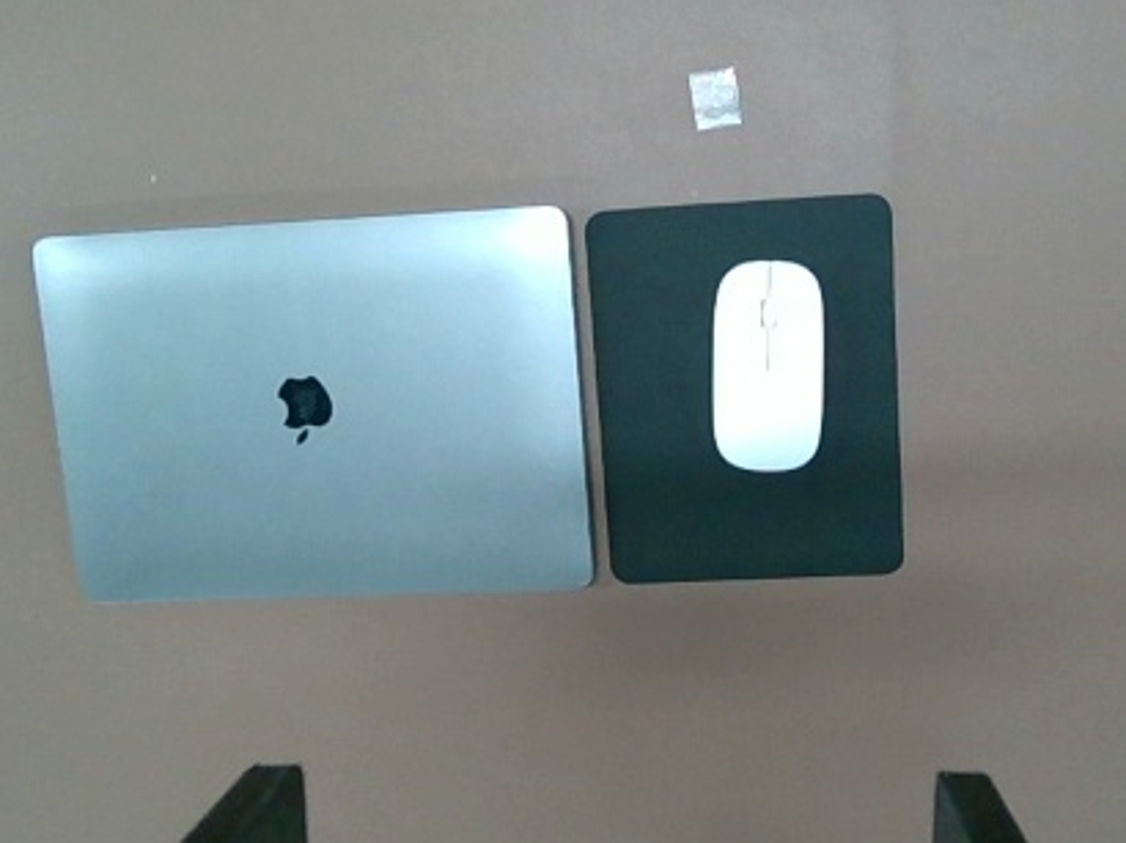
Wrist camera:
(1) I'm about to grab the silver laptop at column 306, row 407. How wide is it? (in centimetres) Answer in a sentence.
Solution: The true width of the silver laptop at column 306, row 407 is 20.9cm.
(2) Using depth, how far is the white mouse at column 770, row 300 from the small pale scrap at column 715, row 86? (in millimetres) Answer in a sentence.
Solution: Going straight from the white mouse at column 770, row 300 to the small pale scrap at column 715, row 86 covers 115mm.
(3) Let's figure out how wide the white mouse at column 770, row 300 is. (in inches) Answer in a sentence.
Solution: In reality, the white mouse at column 770, row 300 is 2.3in wide.
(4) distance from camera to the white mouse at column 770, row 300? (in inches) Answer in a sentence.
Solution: The estimated depth of the white mouse at column 770, row 300 from the camera is 22.3in.
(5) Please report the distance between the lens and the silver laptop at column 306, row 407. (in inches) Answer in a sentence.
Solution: The distance between the lens and the silver laptop at column 306, row 407 is 23.1in.
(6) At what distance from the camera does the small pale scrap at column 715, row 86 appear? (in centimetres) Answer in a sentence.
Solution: The estimated depth of the small pale scrap at column 715, row 86 from the camera is 55.4cm.
